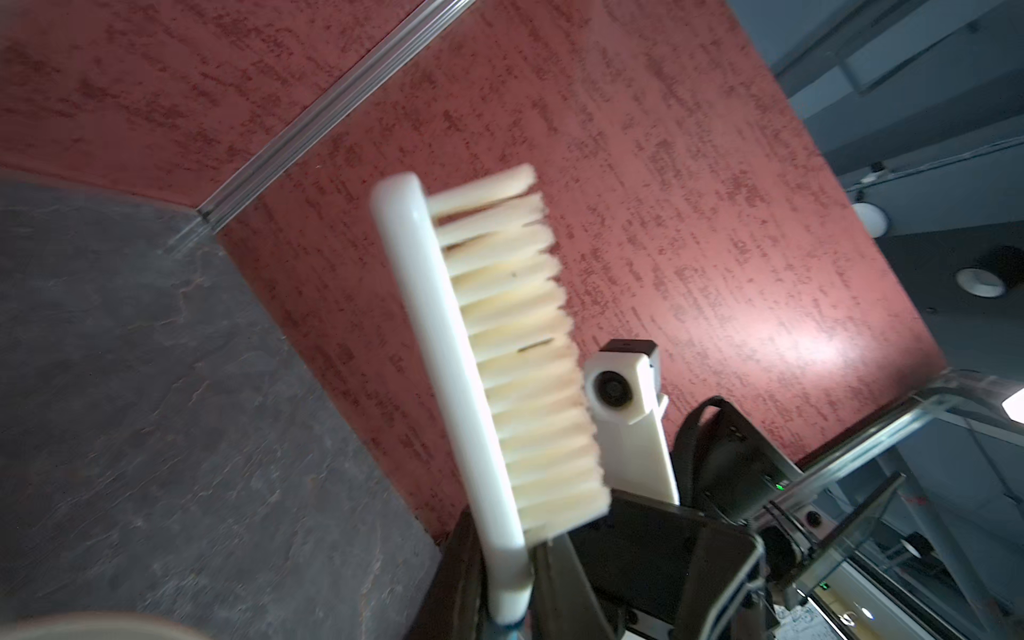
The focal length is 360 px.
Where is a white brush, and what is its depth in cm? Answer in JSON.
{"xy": [474, 270], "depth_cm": 7.1}
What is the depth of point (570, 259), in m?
0.660
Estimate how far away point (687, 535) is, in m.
0.171
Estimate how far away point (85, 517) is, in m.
0.290
